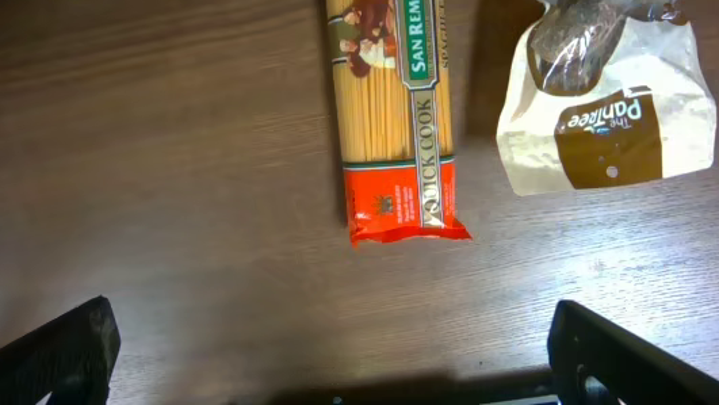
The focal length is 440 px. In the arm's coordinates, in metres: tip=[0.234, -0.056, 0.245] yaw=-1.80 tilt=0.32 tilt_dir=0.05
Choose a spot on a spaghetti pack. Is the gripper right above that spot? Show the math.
Spaghetti pack: pixel (396, 79)
Going straight down, the gripper lands at: (365, 172)
Error right in the image ≈ 0.020 m
Error up in the image ≈ 0.066 m
Image right, in the arm's axes = (cos(yaw), sin(yaw)) = (cos(-1.80), sin(-1.80)) = (-0.227, -0.974)
Image up, in the arm's axes = (-sin(yaw), cos(yaw)) = (0.974, -0.227)
Move = error right · image right + error up · image up = 0.020 · (-0.227, -0.974) + 0.066 · (0.974, -0.227) = (0.060, -0.034) m
Goal = tip + move = (0.234, -0.056) + (0.060, -0.034) = (0.294, -0.090) m
Length of the move = √(0.060² + (-0.034)²) = 0.069 m
Lined up (within 0.02 m)? 0.069 ≥ 0.02, so no
